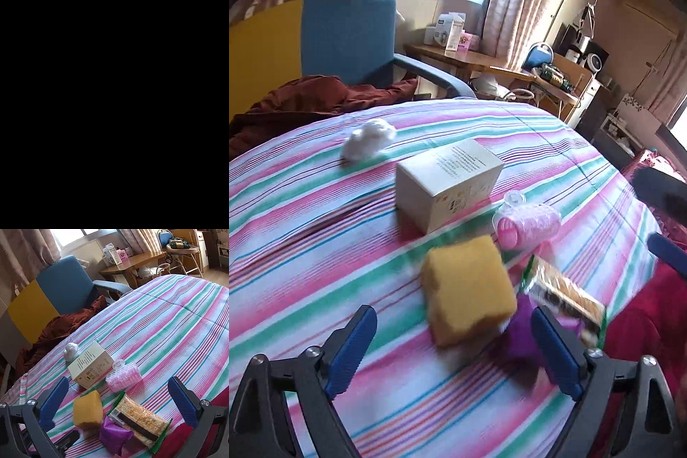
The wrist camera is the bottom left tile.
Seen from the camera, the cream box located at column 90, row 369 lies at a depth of 10 inches.
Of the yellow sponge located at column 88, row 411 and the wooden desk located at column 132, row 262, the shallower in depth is the yellow sponge.
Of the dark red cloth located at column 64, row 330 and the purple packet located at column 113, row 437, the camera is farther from the dark red cloth.
